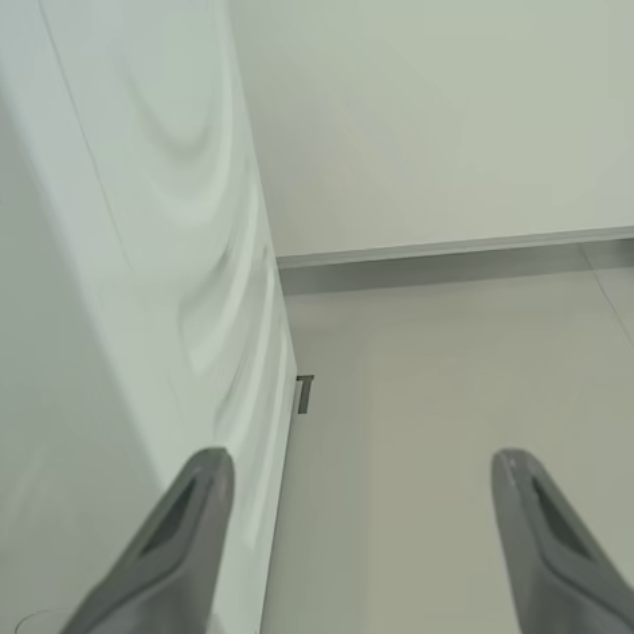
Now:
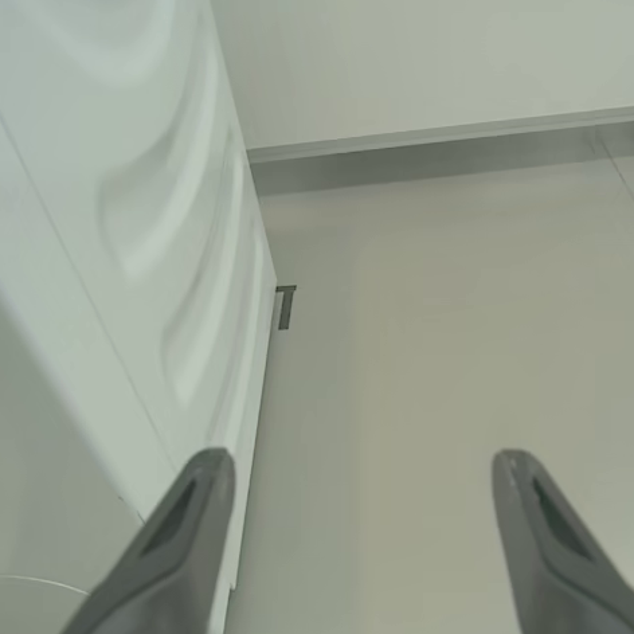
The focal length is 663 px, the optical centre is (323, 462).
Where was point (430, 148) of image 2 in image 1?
[434, 257]
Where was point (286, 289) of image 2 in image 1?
[305, 378]
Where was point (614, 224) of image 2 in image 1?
[595, 328]
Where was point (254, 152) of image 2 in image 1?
[284, 260]
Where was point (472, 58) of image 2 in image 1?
[470, 187]
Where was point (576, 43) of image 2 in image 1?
[560, 176]
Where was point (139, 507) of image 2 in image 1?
hidden
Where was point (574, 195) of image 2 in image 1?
[560, 301]
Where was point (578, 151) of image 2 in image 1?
[564, 263]
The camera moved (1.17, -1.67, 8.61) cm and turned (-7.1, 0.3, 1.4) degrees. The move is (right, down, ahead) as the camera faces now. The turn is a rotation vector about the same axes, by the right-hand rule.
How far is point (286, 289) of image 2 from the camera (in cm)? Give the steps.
Same point in image 1: (305, 378)
Lens distortion: small
With the camera's turn undone = (305, 378) rotated by (7.1, -0.3, -1.4) degrees = (298, 293)
Disparity in x = 298 - 286 = 12 px
Pixels from centre = 298 - 323 = -25 px
Depth = (focal length · move right - pixels from centre · move ahead) / disparity = (663 · 1.17 - (-25) · 8.61) / 12 = (775.71 - (-215.25)) / 12 = 990.96 / 12 = 82.6 cm
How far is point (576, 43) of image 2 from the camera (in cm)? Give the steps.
Same point in image 1: (560, 176)
Lens distortion: too large to triangulate
Depth ≈ 80.1 cm
